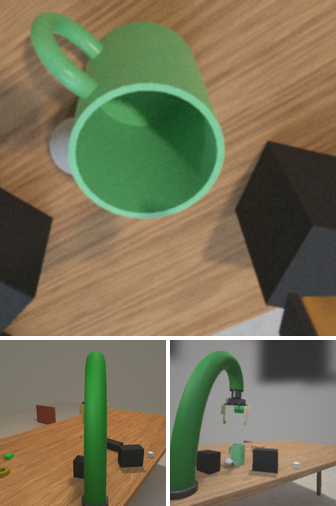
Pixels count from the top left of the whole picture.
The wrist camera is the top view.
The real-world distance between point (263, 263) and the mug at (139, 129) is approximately 11.0cm.
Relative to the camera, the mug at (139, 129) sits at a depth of 29.0cm.
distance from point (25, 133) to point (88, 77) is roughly 11.6cm
